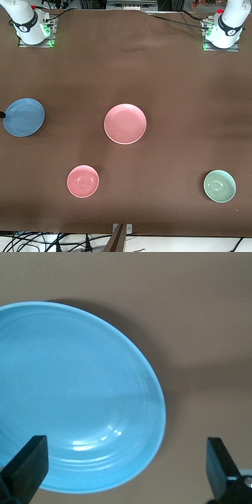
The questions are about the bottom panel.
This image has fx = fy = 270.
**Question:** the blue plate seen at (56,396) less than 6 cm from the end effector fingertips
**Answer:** No.

